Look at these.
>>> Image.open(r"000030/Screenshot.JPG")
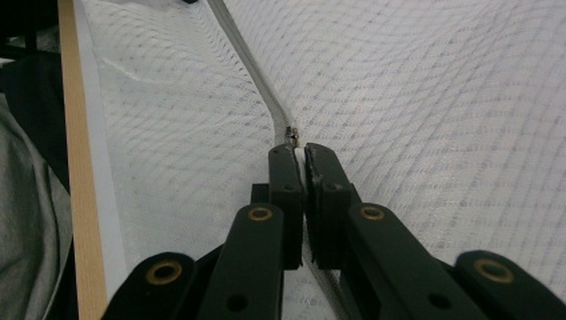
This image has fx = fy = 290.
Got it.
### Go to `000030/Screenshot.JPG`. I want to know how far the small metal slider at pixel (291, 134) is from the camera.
14.1 centimetres

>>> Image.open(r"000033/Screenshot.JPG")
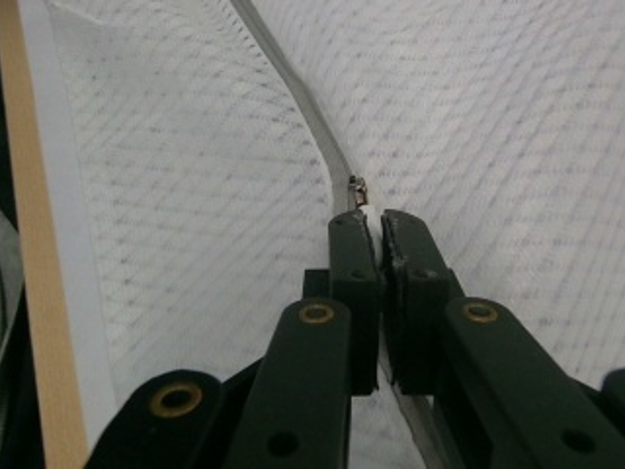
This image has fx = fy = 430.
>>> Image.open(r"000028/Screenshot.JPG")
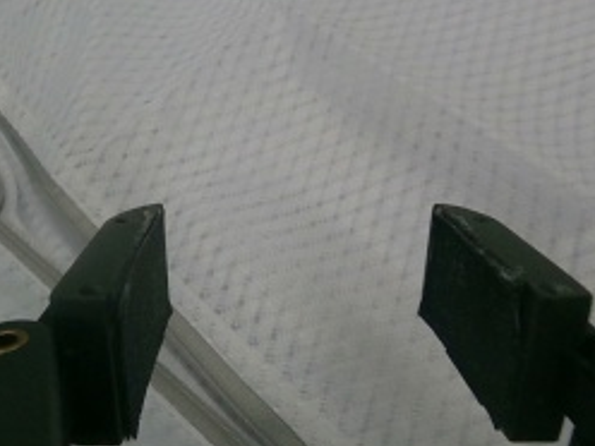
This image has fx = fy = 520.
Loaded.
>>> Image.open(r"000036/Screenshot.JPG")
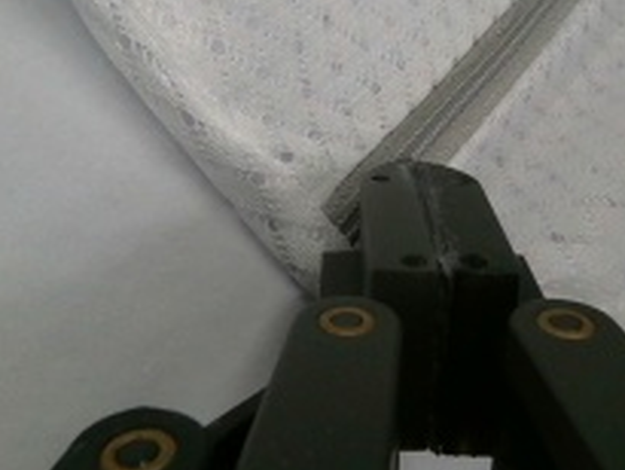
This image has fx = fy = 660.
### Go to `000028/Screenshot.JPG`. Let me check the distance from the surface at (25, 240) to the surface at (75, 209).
2.2 centimetres

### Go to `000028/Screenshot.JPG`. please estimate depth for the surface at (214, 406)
14.9 centimetres

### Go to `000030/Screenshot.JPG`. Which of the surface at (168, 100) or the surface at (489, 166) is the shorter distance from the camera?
The surface at (489, 166)

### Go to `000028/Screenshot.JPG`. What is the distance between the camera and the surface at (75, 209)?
18.8 centimetres

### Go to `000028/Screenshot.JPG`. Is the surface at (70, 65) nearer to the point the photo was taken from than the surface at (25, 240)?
No

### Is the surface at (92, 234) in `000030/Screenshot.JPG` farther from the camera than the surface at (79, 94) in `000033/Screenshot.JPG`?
No

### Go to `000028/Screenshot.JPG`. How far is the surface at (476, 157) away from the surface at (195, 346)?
10.8 centimetres

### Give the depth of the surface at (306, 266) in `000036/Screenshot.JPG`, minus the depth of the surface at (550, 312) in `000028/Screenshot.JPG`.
2.2 centimetres

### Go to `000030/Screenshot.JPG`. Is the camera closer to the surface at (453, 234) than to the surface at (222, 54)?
Yes

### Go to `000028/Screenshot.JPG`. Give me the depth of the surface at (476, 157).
17.4 centimetres

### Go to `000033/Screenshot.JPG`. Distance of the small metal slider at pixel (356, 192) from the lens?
13.6 centimetres

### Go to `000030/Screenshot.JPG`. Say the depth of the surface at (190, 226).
13.2 centimetres

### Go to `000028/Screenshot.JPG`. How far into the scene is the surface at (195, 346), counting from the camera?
15.7 centimetres

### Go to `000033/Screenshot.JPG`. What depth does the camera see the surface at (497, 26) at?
15.4 centimetres

